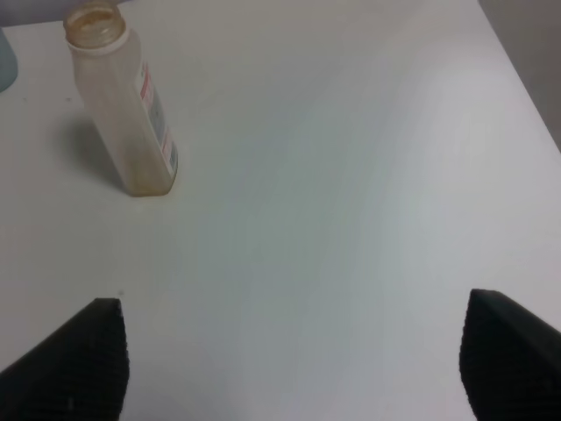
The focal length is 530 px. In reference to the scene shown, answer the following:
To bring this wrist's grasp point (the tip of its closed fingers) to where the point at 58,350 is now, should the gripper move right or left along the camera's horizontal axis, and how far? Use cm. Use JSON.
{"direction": "left", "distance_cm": 4.2}

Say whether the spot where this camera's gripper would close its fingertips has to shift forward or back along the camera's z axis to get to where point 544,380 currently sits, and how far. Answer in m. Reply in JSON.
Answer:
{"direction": "back", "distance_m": 0.029}

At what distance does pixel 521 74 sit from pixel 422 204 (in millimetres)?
190

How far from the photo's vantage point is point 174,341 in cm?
33.9

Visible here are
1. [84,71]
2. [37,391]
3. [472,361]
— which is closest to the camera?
[37,391]

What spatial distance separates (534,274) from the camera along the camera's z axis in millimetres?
354

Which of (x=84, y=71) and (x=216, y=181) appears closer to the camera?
(x=84, y=71)

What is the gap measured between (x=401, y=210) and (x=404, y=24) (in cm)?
23.3

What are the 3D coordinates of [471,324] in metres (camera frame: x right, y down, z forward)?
(0.042, 0.024, 0.117)

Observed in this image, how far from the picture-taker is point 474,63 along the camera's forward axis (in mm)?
489

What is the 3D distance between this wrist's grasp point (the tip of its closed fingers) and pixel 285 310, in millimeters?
231

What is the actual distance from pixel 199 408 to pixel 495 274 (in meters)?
0.210

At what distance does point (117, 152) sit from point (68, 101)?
5.90 inches

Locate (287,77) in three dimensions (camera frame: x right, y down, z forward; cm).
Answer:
(0.8, -12.6, 49.1)

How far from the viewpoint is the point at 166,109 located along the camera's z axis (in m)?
0.474

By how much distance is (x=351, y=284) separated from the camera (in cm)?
35.6

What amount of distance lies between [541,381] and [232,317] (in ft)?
0.882

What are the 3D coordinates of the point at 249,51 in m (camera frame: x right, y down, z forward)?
(-0.028, -0.159, 0.519)

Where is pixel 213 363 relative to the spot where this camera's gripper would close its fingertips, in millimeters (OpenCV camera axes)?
(-45, 62, 209)

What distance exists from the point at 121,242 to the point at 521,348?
33.2cm

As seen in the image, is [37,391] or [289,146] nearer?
[37,391]

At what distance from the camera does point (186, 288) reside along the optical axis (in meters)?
0.362

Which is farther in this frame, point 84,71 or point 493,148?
point 493,148

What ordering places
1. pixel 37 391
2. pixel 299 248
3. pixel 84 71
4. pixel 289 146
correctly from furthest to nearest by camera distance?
pixel 289 146 > pixel 299 248 > pixel 84 71 > pixel 37 391

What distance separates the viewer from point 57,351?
0.299 feet

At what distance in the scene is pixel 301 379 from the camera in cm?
31.9

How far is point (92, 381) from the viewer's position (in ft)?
0.323
